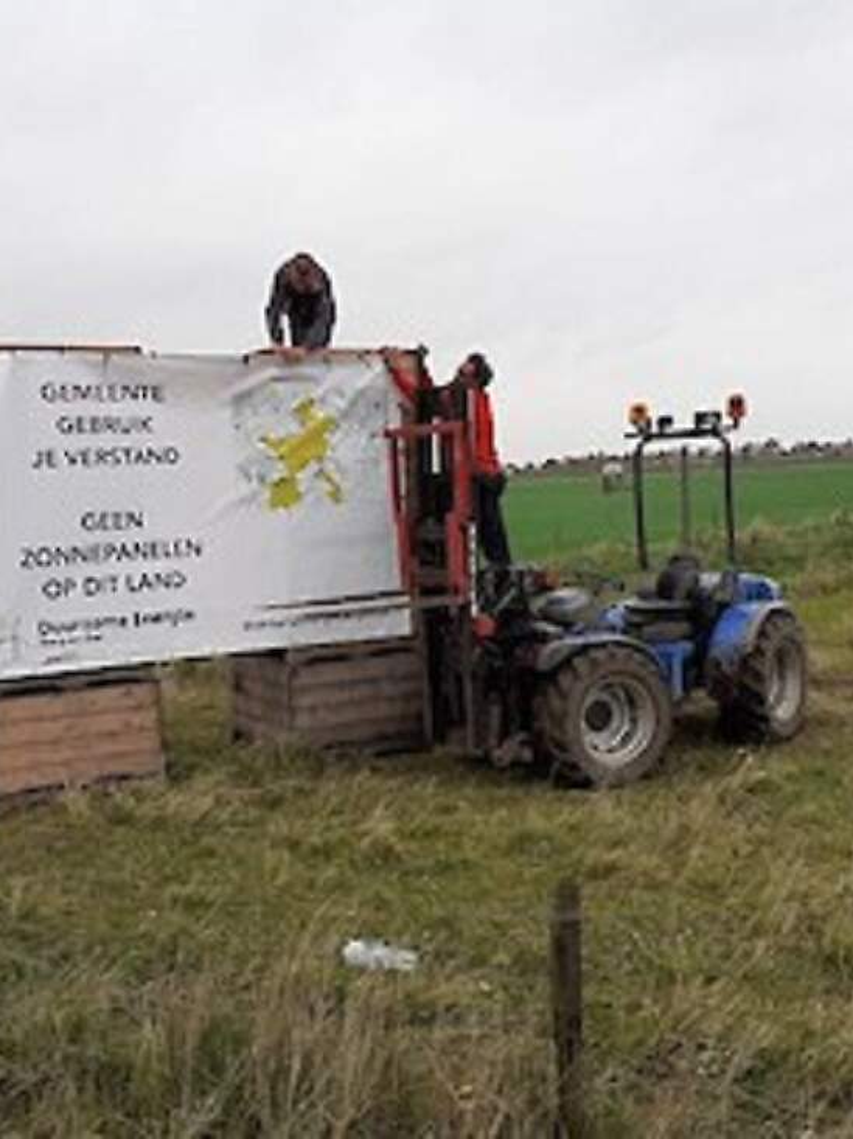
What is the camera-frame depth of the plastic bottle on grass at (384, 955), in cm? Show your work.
Edges: (340, 951), (419, 959)
Actual span across the view: about 30.8 cm
Span in the image = sqrt((419 - 340)^2 + (959 - 951)^2) = 79 px
Focal length: about 1440 px
Depth = focal length * actual span / span in the image = 1440 * 30.8 / 79 = 561.4 cm
